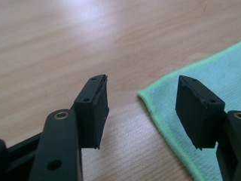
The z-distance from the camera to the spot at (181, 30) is 0.182 m.
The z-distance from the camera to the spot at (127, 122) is 0.129 m.
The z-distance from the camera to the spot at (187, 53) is 0.164 m.
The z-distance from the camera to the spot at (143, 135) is 0.124 m.
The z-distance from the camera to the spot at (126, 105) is 0.136 m.
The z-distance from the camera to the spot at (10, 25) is 0.191 m.
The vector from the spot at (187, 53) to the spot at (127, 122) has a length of 0.096 m.
